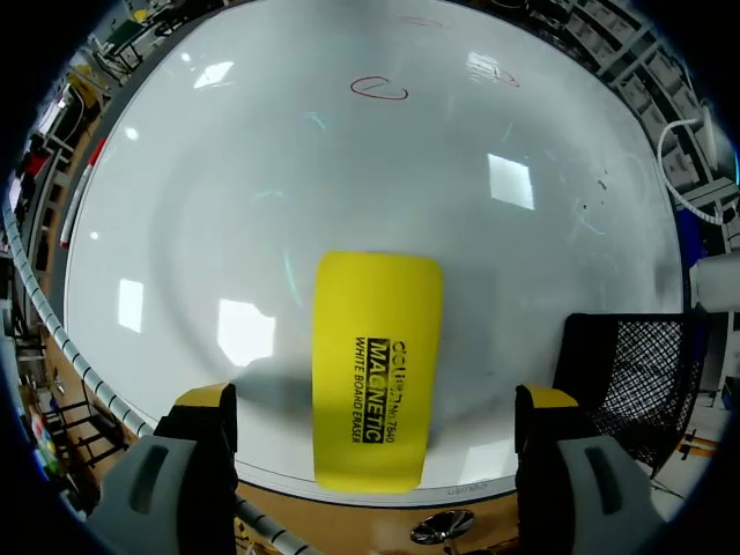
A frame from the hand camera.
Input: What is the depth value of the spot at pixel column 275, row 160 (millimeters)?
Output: 121 mm.
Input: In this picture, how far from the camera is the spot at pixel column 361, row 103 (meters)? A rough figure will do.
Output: Roughly 0.13 m.
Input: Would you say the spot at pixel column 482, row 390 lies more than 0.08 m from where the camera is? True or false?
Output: True
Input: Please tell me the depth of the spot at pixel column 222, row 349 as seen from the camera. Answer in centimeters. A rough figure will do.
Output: Approximately 11 cm.
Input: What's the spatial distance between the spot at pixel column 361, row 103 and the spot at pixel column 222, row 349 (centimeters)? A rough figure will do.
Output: Around 17 cm, point to point.
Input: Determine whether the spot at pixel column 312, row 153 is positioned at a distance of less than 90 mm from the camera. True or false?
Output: False
